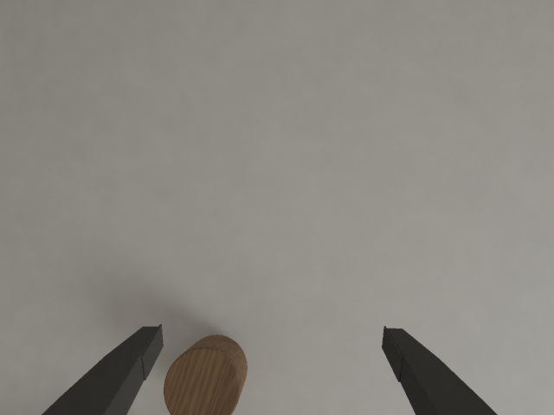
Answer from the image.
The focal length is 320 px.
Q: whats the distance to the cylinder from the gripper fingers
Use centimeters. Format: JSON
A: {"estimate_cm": 10.5}
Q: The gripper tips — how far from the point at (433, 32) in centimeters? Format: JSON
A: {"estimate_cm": 31.0}
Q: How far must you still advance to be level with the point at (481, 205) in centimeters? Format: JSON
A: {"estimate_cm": 14.7}
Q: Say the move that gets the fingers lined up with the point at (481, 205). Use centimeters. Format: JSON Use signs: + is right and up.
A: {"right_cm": 17.0, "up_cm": 1.5}
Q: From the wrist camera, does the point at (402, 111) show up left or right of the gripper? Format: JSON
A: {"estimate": "right"}
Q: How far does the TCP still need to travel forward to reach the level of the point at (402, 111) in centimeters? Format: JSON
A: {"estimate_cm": 18.4}
